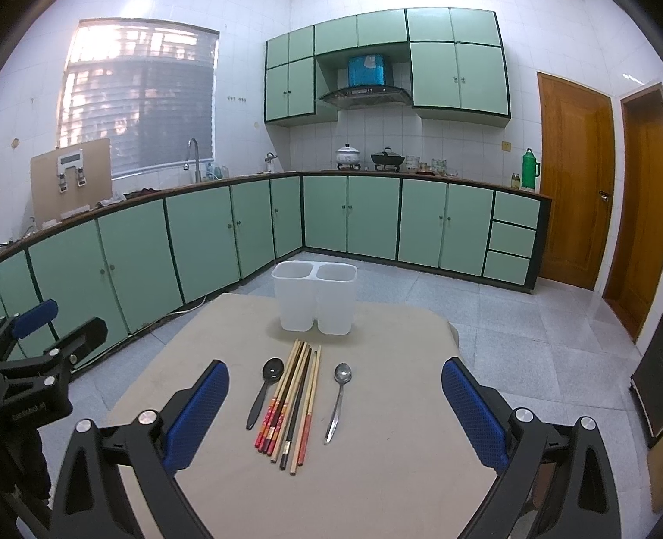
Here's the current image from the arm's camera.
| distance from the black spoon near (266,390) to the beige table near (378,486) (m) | 0.216 |
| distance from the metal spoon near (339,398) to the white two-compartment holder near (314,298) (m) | 0.191 |
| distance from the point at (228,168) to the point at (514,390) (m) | 2.670 |
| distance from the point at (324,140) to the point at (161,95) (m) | 1.795 |
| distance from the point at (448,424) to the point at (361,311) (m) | 0.325 |
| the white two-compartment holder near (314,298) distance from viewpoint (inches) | 18.9 |
